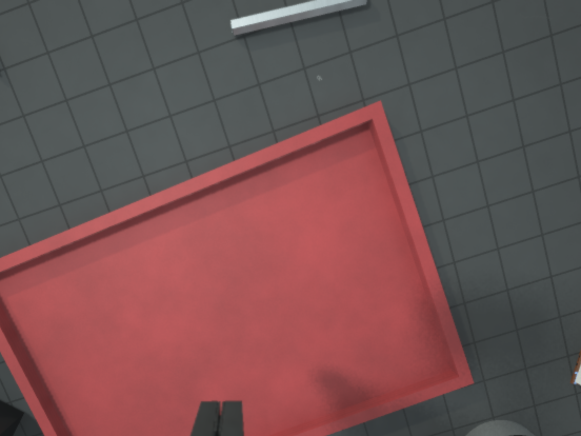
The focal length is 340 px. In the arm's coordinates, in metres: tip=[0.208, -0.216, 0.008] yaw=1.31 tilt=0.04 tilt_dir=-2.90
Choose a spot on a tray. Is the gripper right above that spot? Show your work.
Tray: pixel (227, 311)
Spot straight below the gripper: (237, 321)
Gap right in the image ≈ -0.005 m
Gap up in the image ≈ 0.007 m
Image right, in the arm's axes = (cos(yaw), sin(yaw)) = (cos(1.31), sin(1.31)) = (0.258, 0.966)
Image up, in the arm's axes = (-sin(yaw), cos(yaw)) = (-0.966, 0.258)
Move = gap right * image right + gap up * image up = -0.005 * (0.258, 0.966) + 0.007 * (-0.966, 0.258) = (-0.008, -0.003) m
New position = tip + move = (0.208, -0.216) + (-0.008, -0.003) = (0.200, -0.219) m
Length of the move = sqrt((-0.008)^2 + (-0.003)^2) = 0.009 m
Lined up (within 0.02 m)? 0.009 < 0.02, so yes
